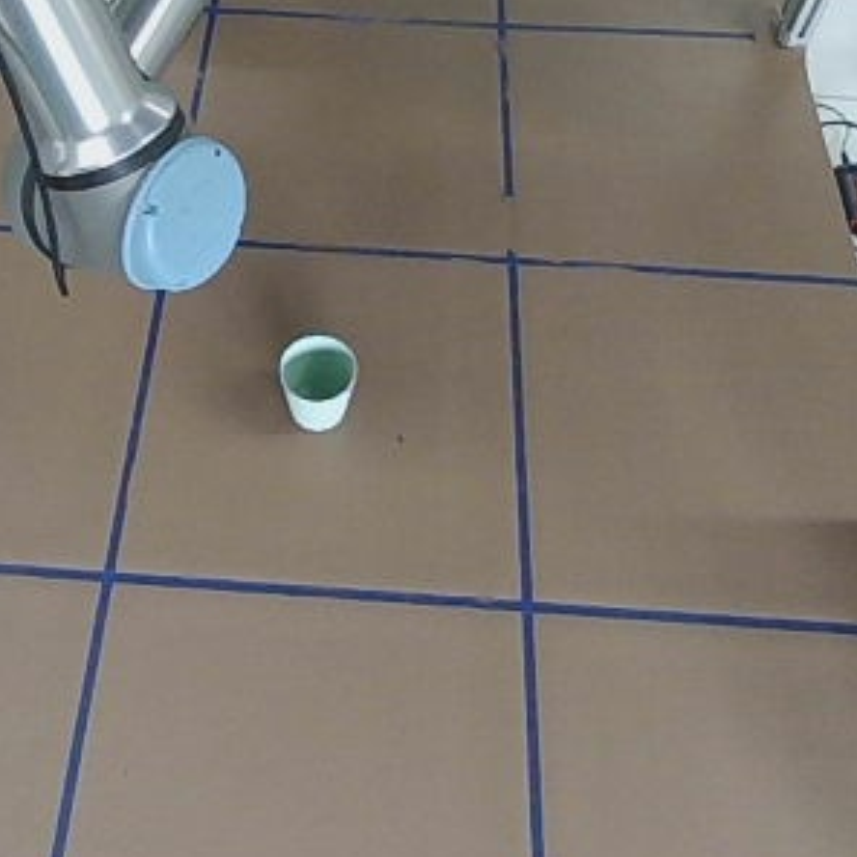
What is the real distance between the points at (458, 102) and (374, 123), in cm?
11.5
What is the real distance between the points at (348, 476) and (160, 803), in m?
0.344
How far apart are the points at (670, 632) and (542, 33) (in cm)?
81.0
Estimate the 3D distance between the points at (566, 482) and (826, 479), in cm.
26.4
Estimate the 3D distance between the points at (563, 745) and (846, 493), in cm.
39.5
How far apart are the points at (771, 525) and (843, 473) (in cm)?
10.2
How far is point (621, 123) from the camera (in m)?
1.365
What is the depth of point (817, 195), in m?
1.296
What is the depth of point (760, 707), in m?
0.955
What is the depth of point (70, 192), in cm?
76.8
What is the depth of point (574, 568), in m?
1.029
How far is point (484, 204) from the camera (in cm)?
128.9
